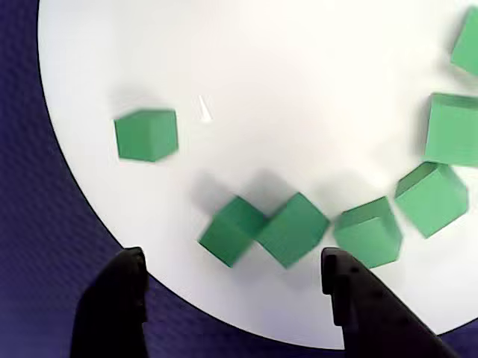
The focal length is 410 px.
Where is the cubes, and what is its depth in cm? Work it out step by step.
Location: (293, 229)
Edges: (276, 214), (312, 249)
Span in the image = √((312 - 276)² + (249 - 214)²) = 50 px
Actual span ≈ 2.3 cm
Distance = focal length · actual span / span in the image = 410 · 2.3 / 50 = 18.9 cm
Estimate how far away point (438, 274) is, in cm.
18.1
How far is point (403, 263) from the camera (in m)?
0.186
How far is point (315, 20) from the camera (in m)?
0.163
